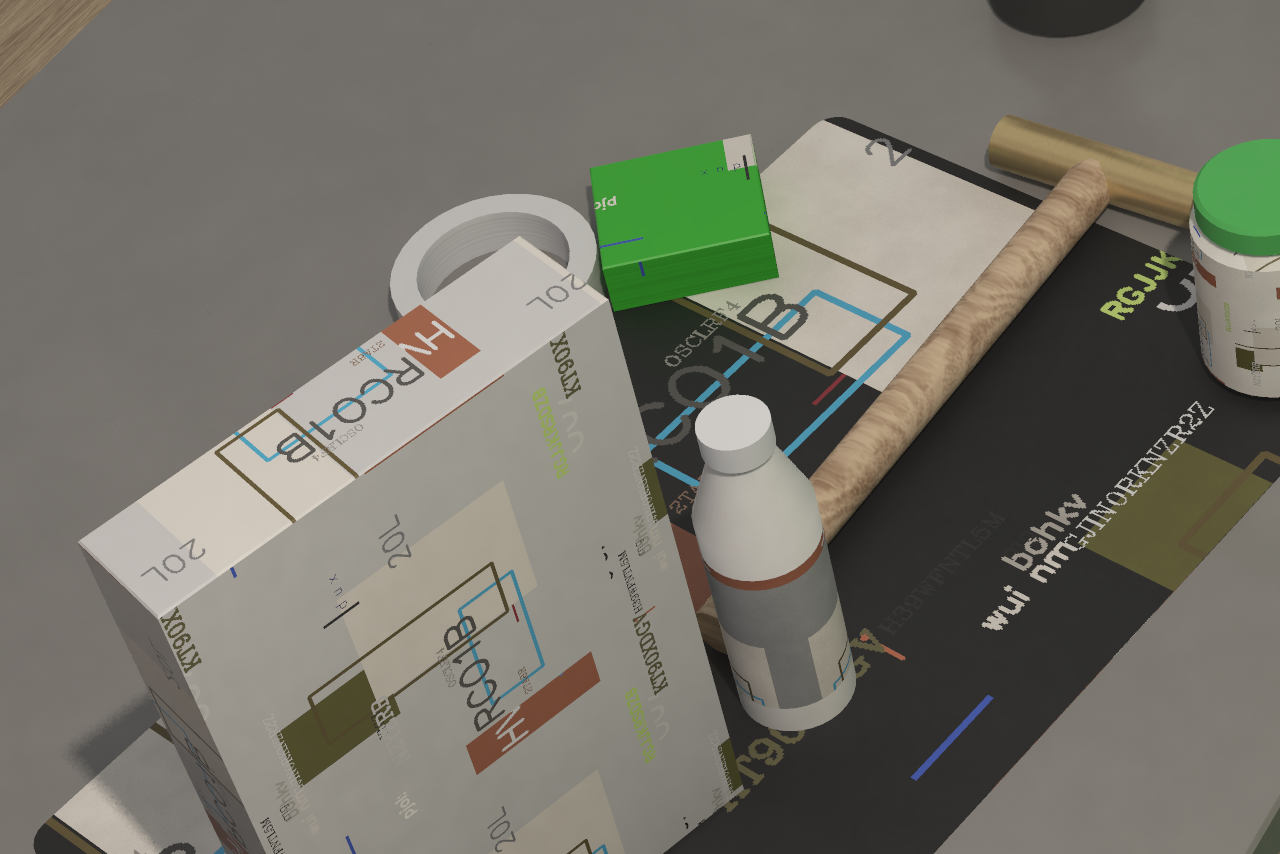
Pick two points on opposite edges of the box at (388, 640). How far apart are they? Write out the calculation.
Physical size: about 20.1 cm
Edge pixels: (173, 743), (666, 509)
Apparent size = sqrt((666 - 173)^2 + (743 - 509)^2) = 546 px
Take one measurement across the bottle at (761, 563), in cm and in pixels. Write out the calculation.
Physical size: about 4.9 cm
Edge pixels: (707, 576), (827, 548)
Apparent size = sqrt((827 - 707)^2 + (576 - 548)^2) = 123 px
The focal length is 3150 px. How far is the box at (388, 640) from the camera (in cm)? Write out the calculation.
Distance from the camera = focal length * physical size / apparent size = 3150 * 20.1 / 546 = 116.0 cm
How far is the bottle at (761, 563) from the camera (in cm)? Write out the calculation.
Distance from the camera = focal length * physical size / apparent size = 3150 * 4.9 / 123 = 125.5 cm
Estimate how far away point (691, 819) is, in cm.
128.6
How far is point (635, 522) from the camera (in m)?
1.171
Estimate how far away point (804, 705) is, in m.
1.305
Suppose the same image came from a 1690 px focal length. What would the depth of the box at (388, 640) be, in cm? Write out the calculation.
Distance from the camera = focal length * physical size / apparent size = 1690 * 20.1 / 546 = 62.2 cm
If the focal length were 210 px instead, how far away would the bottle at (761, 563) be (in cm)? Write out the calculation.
Distance from the camera = focal length * physical size / apparent size = 210 * 4.9 / 123 = 8.4 cm
